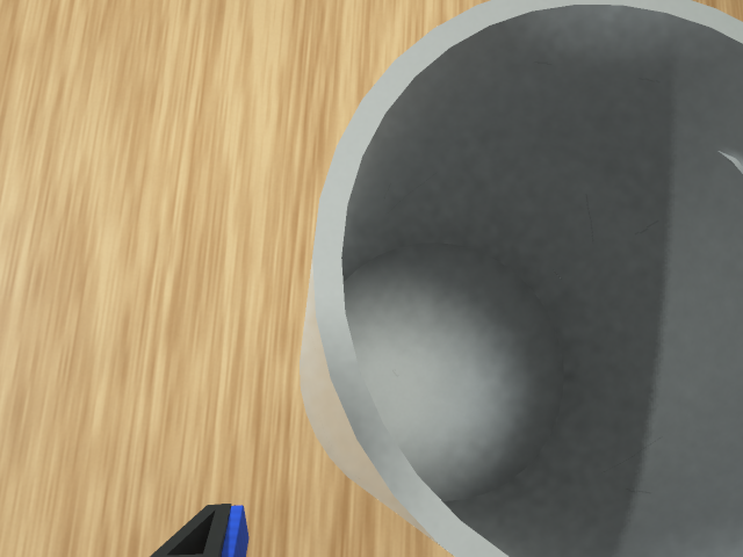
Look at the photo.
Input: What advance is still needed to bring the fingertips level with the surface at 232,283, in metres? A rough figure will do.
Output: Still 0.08 metres.
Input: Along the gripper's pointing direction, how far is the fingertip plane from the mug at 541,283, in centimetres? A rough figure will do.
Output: 7 centimetres ahead.
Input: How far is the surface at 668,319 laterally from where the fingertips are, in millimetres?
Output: Should be 30 millimetres right.
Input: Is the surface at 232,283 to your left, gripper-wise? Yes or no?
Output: Yes.
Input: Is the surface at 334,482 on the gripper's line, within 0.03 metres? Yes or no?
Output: No.
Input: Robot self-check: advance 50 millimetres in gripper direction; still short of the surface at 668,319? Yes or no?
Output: No.
